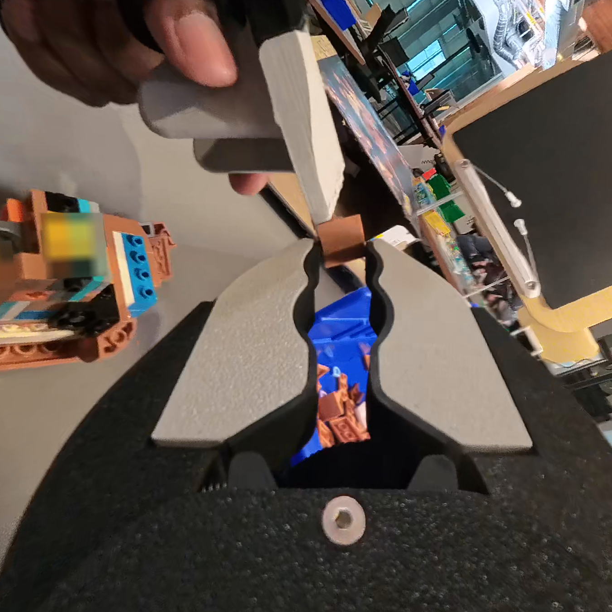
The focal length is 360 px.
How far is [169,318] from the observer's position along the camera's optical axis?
209mm

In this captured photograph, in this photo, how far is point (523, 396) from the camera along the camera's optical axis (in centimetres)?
7.1

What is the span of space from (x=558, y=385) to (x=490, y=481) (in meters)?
0.028

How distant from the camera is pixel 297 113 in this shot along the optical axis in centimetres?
10.5

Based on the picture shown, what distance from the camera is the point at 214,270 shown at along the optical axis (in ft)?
0.820

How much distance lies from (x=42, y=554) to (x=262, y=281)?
0.066 meters

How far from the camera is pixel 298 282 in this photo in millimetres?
103

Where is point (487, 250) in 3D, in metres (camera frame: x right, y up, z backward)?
(1.110, 0.348, -2.093)

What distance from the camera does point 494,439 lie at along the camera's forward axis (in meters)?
0.064

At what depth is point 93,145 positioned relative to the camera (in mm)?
215

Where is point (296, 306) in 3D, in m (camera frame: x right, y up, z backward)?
(-0.002, 0.001, -0.096)

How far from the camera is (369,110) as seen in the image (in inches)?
21.48

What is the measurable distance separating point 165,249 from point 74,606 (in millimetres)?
179

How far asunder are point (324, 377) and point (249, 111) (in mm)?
216

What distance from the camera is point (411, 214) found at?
438 mm

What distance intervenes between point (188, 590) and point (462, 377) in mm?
56

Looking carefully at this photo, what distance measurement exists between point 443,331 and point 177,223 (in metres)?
0.202

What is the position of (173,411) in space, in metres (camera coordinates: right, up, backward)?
(-0.024, -0.019, -0.073)
